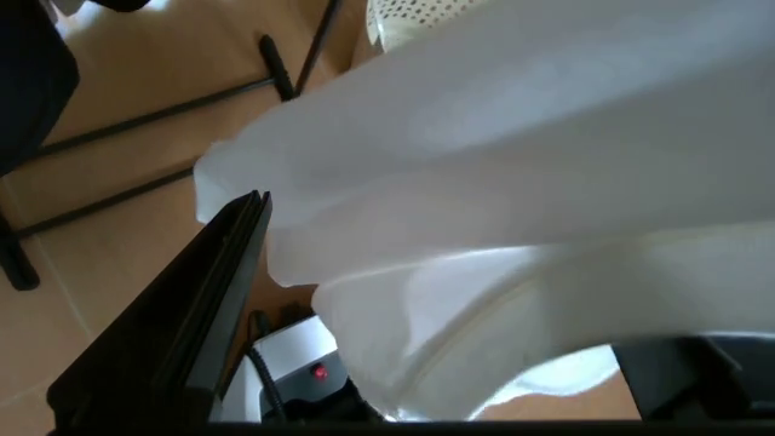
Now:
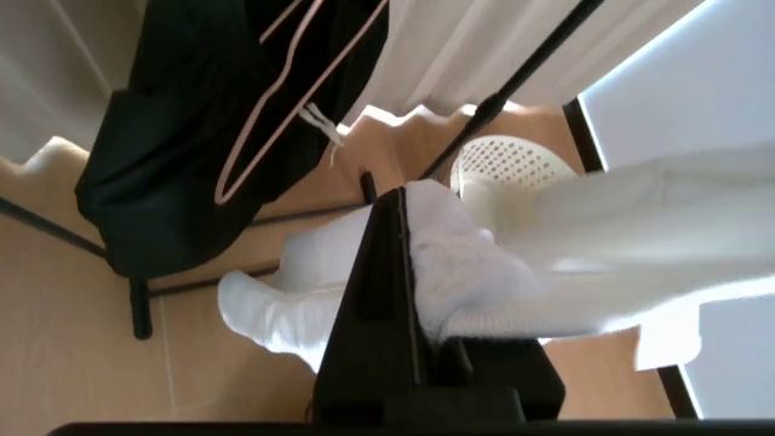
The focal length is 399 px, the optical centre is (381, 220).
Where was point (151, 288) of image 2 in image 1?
[17, 228]
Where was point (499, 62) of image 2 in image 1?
out of view
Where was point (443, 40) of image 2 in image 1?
out of view
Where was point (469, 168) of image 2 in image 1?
[389, 14]
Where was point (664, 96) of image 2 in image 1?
out of view
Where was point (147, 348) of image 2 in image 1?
[39, 295]
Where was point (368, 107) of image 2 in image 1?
out of view
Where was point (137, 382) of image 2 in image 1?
[40, 336]
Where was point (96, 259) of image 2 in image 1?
out of view
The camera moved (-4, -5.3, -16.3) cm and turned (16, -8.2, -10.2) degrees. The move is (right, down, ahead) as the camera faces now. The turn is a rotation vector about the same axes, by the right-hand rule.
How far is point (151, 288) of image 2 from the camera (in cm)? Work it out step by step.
Same point in image 1: (17, 228)
Lens distortion: small
With the camera's turn undone = (17, 228) rotated by (-16, 8.2, 10.2) degrees = (98, 280)
Parallax in x = 98 - 151 = -53 px
Pixels from centre = 98 - 381 = -283 px
Depth = (focal length * move right - pixels from centre * move ahead) / parallax = (399 * (-4) - (-283) * (-16.3)) / (-53) = (-1596 - 4612.9) / (-53) = -6208.9 / (-53) = 117.1 cm
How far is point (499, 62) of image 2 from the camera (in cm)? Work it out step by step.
Same point in image 1: out of view, so can't triangulate
Estimated depth: about 131.3 cm
